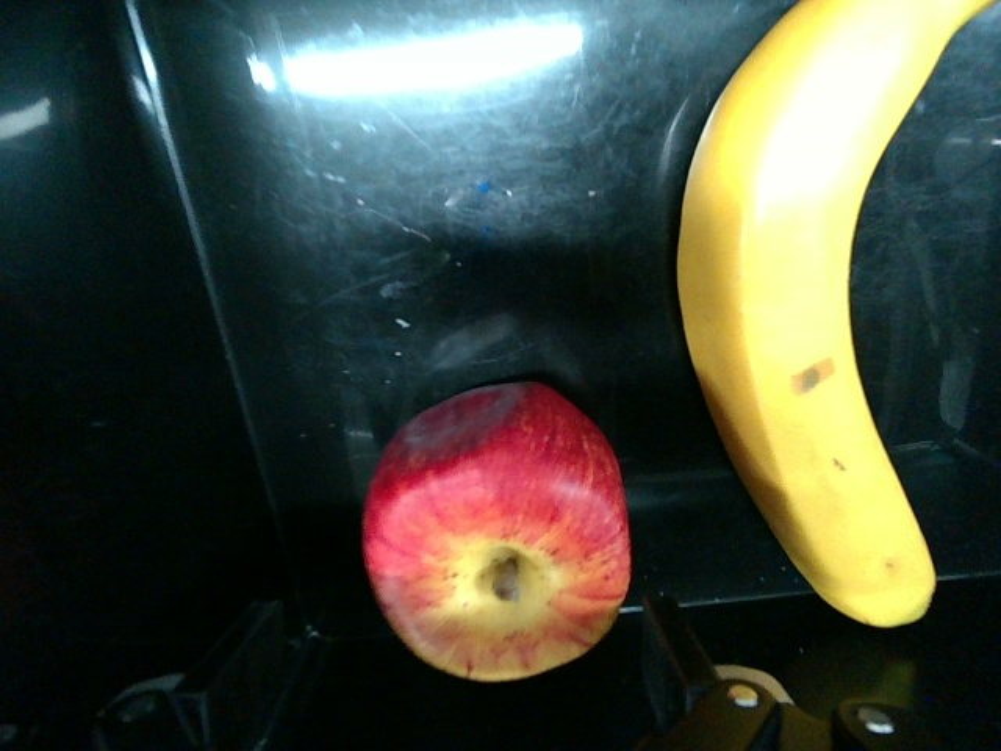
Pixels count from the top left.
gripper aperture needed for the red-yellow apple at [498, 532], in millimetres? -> About 64 millimeters.
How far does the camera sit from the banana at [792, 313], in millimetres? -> About 147 millimeters.
